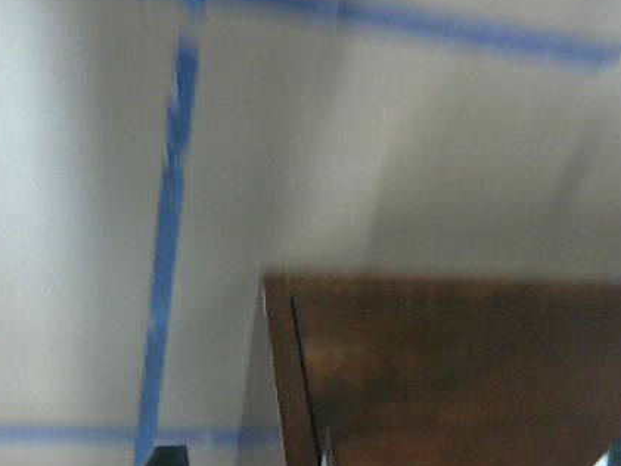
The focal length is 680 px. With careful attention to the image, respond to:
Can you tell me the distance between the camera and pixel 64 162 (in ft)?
0.947

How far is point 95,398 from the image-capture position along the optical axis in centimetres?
36.5

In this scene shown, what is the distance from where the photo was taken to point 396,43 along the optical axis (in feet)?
0.912

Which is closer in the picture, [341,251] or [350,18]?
[350,18]

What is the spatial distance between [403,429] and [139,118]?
16.1cm

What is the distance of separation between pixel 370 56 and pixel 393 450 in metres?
0.154

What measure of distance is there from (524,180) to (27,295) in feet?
0.787

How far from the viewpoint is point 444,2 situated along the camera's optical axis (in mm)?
270

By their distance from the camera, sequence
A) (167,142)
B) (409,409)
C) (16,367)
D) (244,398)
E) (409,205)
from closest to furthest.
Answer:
1. (409,409)
2. (167,142)
3. (409,205)
4. (16,367)
5. (244,398)

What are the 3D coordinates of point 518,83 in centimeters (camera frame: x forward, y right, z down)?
(29.5, 9.1, -6.6)

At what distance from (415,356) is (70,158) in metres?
0.167

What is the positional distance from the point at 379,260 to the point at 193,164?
0.104 meters

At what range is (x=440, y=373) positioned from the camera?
28.4 cm

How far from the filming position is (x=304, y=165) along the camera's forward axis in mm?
305

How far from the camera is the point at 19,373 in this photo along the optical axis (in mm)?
349

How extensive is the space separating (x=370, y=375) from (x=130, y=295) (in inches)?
4.94

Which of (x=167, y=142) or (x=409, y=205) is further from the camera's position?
(x=409, y=205)

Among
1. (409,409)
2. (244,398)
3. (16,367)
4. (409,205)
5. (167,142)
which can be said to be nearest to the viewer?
(409,409)

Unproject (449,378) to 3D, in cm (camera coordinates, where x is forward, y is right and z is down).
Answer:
(28.2, 5.7, 6.0)

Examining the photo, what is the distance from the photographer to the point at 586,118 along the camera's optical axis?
12.20 inches

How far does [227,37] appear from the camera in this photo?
26.8 cm

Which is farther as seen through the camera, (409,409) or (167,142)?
(167,142)

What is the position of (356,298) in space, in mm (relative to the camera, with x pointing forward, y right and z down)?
(323, 22, 31)
